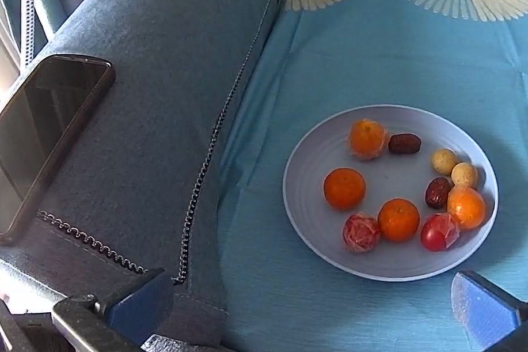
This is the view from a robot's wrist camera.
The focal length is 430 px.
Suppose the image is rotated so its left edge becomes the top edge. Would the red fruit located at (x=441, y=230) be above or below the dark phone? below
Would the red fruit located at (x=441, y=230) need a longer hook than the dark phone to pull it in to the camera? yes
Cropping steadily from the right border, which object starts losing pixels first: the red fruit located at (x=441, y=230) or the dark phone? the red fruit
